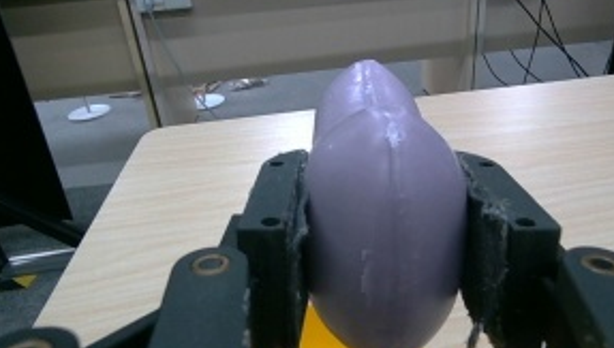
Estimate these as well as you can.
The z-distance from the camera to the spot at pixel [501, 308] is 8 cm.
From the lens, the spot at pixel [600, 41] is about 155 cm away.
Measured point to point, the spot at pixel [377, 148] and the spot at pixel [95, 314] are 25 cm apart.
The distance between the camera and the spot at pixel [95, 314] comes out to 28 cm.
Looking at the spot at pixel [411, 225] and the spot at pixel [535, 103], what sits nearer the lens is the spot at pixel [411, 225].
Relative to the camera, the spot at pixel [403, 272] sits at a depth of 8 cm.
